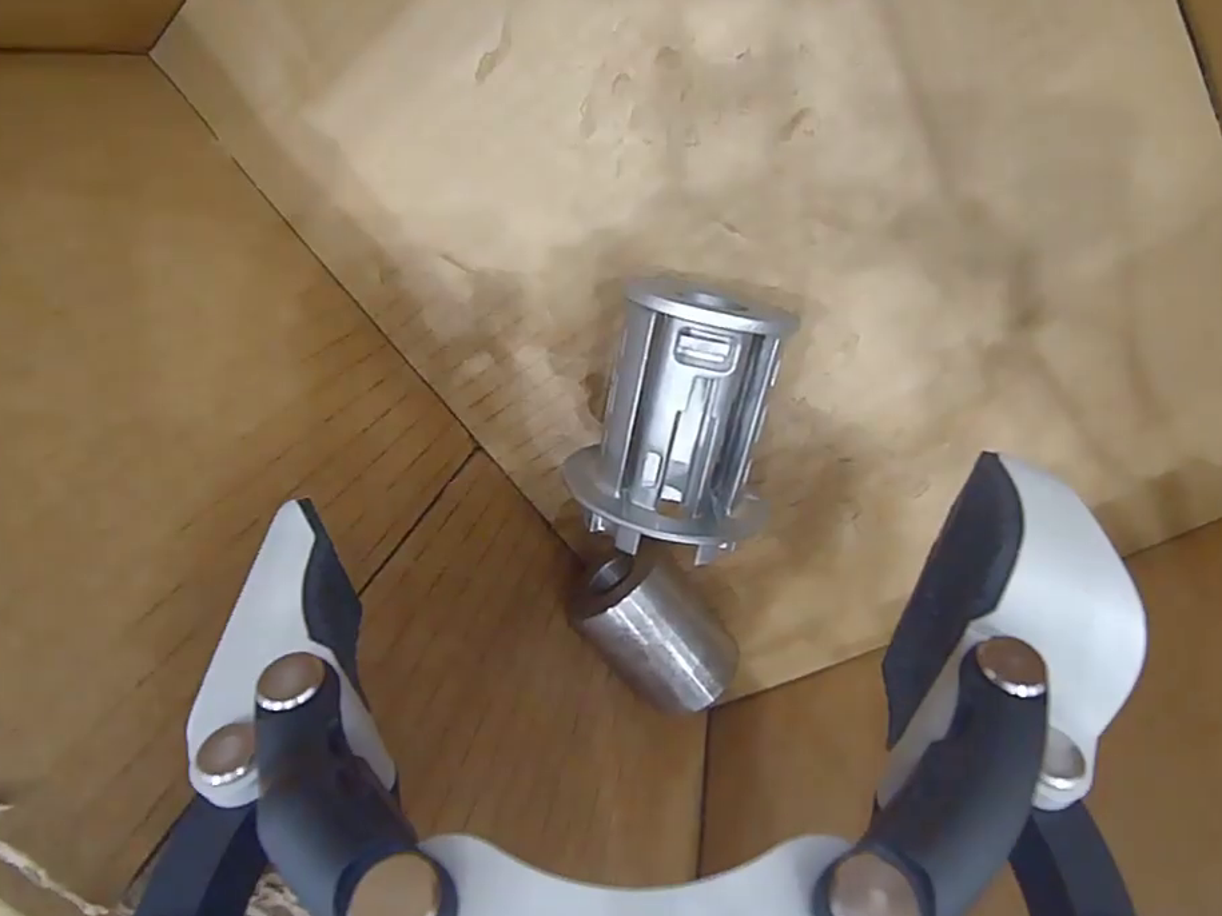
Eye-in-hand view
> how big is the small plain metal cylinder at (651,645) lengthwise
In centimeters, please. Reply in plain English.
That's around 5.6cm.
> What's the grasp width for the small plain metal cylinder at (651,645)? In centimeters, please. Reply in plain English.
Something like 3.2cm.
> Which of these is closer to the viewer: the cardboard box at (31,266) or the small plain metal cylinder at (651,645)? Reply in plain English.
The cardboard box is closer.
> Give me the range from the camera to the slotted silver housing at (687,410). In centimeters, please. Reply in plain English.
About 15.9cm.
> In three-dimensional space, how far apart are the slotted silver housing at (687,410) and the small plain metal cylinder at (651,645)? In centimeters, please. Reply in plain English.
Looks like 8.2cm.
